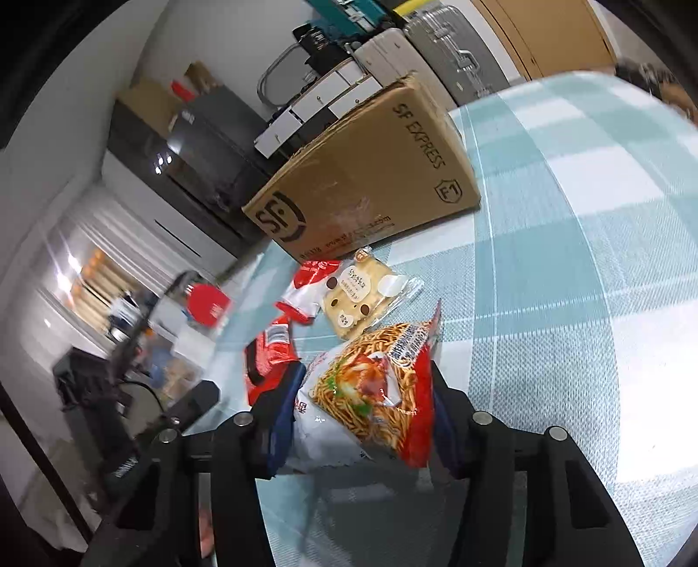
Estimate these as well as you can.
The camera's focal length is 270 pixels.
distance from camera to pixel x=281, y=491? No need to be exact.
16 cm
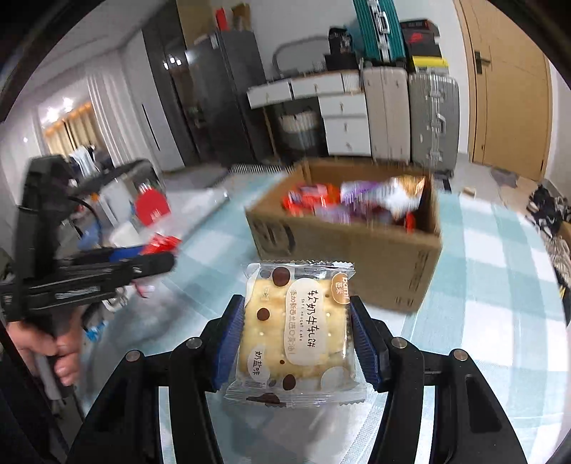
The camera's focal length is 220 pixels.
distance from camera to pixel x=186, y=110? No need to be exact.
211 cm
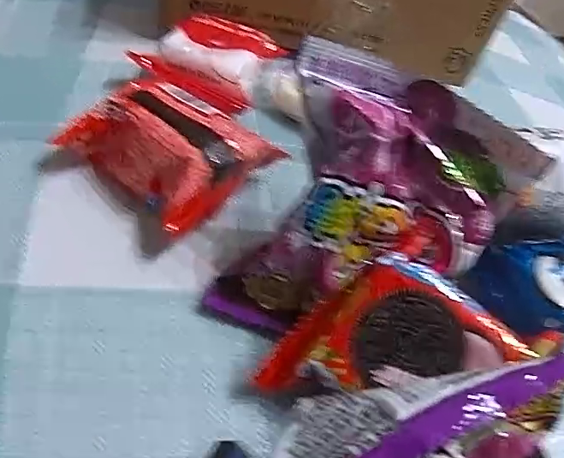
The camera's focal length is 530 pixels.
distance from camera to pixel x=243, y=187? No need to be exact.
22 cm
